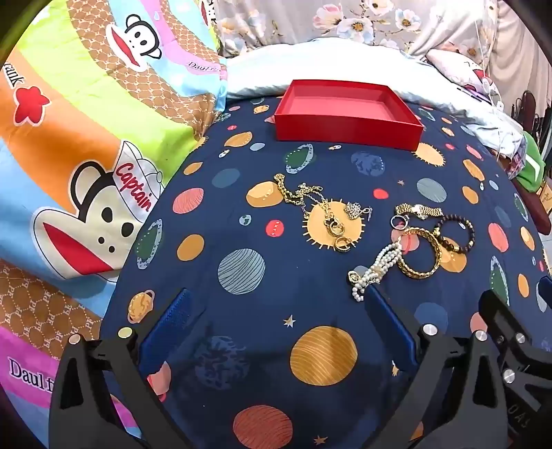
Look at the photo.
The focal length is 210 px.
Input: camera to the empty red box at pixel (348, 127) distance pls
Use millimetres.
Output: Around 286 mm.
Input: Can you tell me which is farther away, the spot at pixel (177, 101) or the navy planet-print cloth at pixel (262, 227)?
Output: The spot at pixel (177, 101).
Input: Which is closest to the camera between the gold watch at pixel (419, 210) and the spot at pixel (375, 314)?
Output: The spot at pixel (375, 314).
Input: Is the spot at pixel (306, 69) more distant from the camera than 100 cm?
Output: No.
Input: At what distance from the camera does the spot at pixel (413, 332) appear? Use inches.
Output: Around 2.5 in.
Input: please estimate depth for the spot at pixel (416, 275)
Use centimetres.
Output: Around 16.7 cm.
